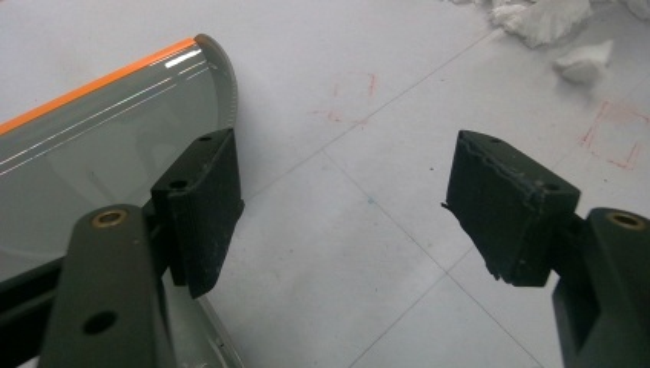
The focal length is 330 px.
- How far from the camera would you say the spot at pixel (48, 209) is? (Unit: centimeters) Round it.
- ~17 centimeters
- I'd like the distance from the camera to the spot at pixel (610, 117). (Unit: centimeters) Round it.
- ~19 centimeters
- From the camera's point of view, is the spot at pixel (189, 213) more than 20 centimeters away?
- no
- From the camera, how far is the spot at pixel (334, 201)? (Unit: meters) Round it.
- ~0.17 meters
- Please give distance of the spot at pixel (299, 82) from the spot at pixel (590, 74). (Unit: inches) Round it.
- ~7 inches
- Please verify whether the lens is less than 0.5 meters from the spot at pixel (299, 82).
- yes
